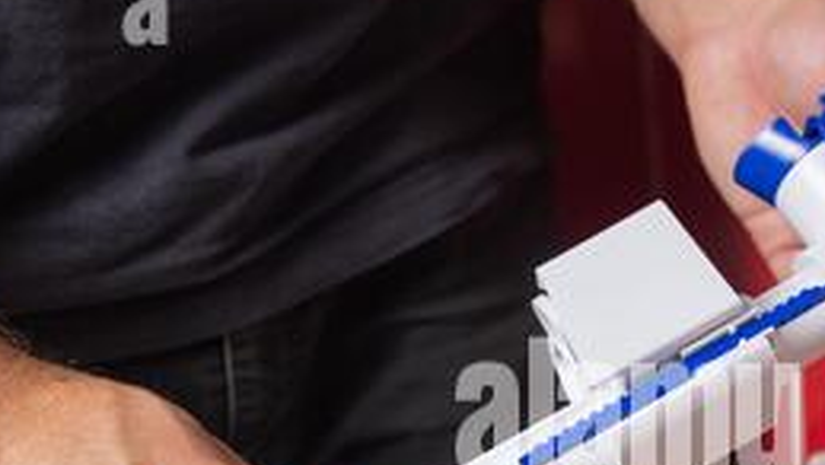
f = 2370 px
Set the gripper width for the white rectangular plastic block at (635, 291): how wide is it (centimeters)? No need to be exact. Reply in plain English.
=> For the white rectangular plastic block at (635, 291), the width is 5 cm.
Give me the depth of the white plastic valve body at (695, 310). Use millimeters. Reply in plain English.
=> Seen from the camera, the white plastic valve body at (695, 310) lies at a depth of 775 mm.
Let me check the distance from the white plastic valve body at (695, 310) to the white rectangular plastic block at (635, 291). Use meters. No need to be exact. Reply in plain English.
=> The segment joining the white plastic valve body at (695, 310) and the white rectangular plastic block at (635, 291) has a length of 0.02 m.
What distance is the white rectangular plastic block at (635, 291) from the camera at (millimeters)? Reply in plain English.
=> The estimated depth of the white rectangular plastic block at (635, 291) from the camera is 781 mm.
